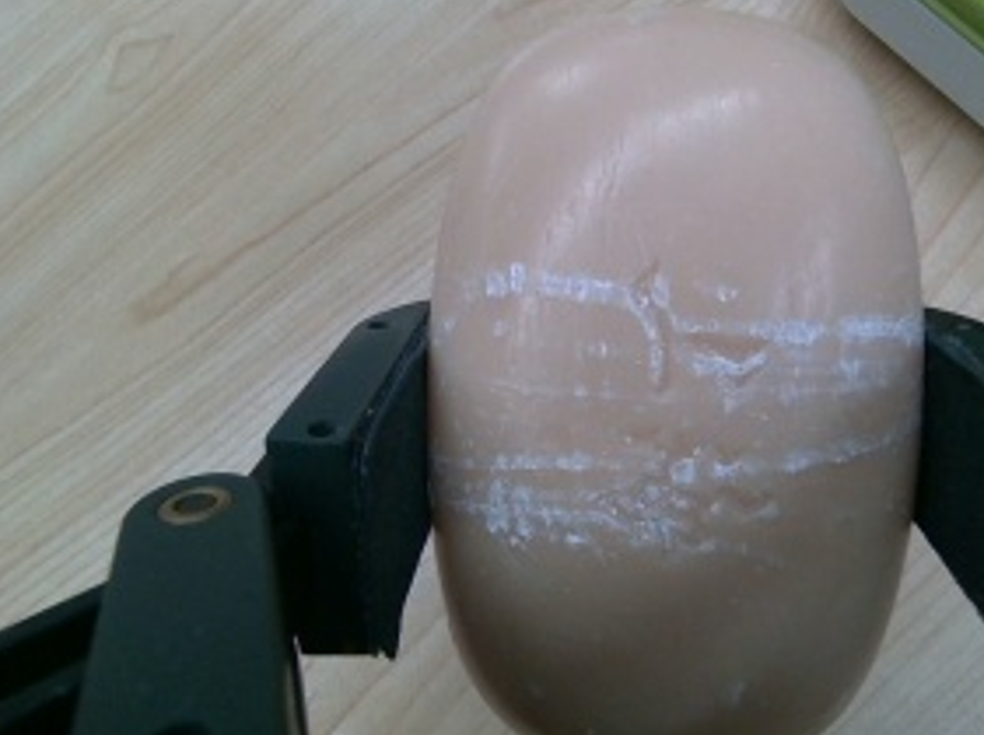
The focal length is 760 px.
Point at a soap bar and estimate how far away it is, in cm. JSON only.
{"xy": [677, 323], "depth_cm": 6.9}
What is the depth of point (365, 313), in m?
0.183
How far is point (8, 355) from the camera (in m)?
0.189
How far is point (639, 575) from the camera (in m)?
0.071
